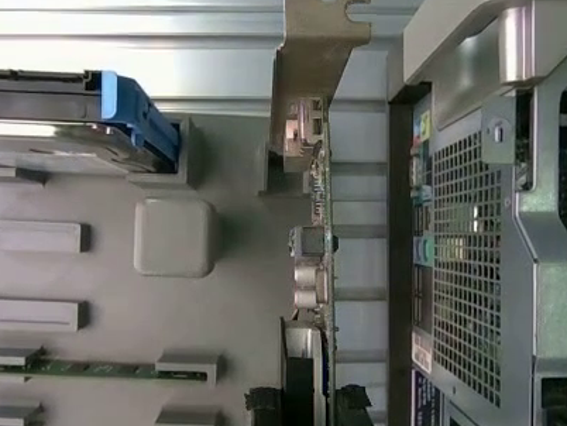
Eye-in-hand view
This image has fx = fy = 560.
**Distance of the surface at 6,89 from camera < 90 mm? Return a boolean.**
False

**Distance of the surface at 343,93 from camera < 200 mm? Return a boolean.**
False

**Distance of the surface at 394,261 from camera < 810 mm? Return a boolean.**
True

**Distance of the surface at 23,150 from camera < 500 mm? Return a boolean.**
True

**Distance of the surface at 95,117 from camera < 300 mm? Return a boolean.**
True

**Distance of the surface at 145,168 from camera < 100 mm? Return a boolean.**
False

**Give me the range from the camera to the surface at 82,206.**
It's 338 mm away.

